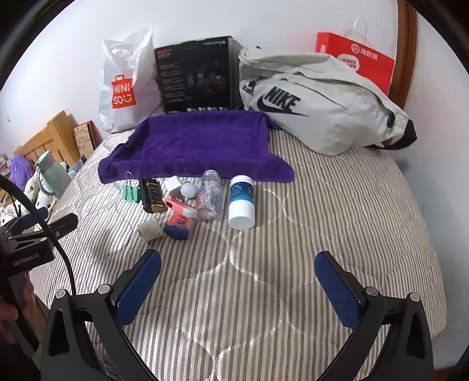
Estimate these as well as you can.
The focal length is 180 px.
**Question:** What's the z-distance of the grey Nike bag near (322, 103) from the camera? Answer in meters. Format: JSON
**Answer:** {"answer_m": 0.282}

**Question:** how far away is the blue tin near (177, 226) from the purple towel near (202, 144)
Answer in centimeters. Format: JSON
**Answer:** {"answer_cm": 21.6}

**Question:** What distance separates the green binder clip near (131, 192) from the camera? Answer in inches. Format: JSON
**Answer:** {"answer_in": 11.2}

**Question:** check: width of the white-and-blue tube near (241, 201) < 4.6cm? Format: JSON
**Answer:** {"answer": true}

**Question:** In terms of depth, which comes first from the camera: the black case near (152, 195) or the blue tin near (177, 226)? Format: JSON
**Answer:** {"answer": "blue tin"}

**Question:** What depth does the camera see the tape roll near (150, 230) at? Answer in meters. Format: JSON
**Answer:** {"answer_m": 0.225}

